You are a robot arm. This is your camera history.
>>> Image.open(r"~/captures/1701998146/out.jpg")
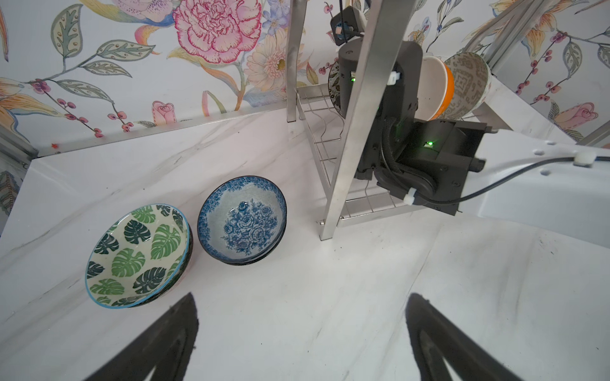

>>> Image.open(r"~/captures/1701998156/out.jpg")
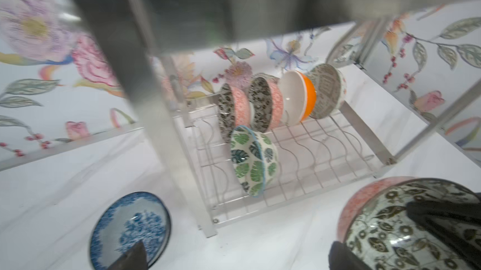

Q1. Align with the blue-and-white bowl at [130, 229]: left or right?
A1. left

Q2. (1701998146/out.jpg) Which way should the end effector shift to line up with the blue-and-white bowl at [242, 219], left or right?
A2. left

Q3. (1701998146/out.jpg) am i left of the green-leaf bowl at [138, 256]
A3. No

